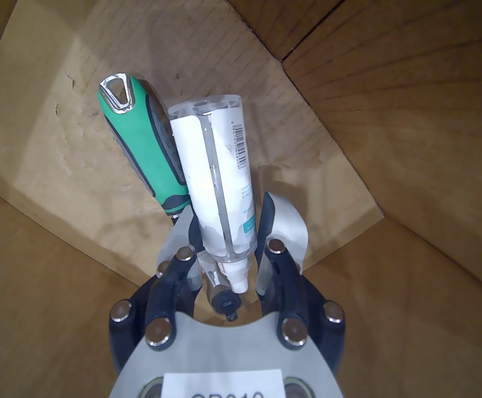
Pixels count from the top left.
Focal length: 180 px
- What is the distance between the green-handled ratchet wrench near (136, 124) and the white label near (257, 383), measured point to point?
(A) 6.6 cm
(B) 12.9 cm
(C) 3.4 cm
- (B) 12.9 cm
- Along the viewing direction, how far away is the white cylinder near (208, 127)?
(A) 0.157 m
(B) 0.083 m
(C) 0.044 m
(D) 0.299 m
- (B) 0.083 m
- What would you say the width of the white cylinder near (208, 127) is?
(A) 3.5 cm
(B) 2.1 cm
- (A) 3.5 cm
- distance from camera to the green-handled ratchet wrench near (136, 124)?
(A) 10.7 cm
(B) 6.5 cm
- (A) 10.7 cm
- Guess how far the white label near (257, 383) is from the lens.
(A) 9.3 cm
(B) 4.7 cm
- (B) 4.7 cm
